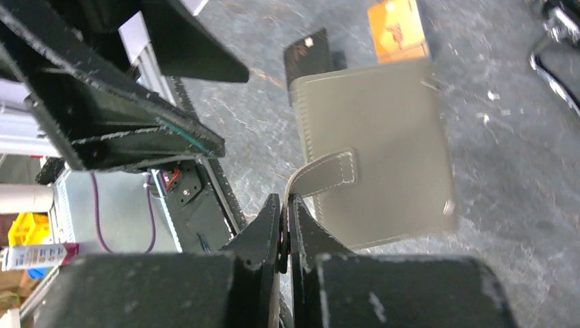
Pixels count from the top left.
How far apart, point to point, are the surface at (59, 160) and the surface at (395, 120)? Report lengths in centimetres. Format: JSON Answer: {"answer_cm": 96}
How far apart, point to point, are the surface at (251, 141) and the surface at (401, 208)? Report lengths in centimetres. Format: JSON Answer: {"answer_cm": 33}
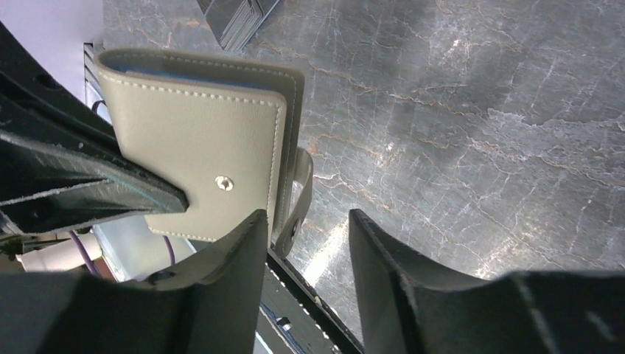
How far apart, point to point, are the surface at (141, 194) and the surface at (344, 321)? Report lengths in centimetres. Format: JSON Answer: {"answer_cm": 25}
How far apart, point to point, are the surface at (54, 71) and the surface at (470, 107)? Report lengths in centimetres. Format: JSON Answer: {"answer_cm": 73}
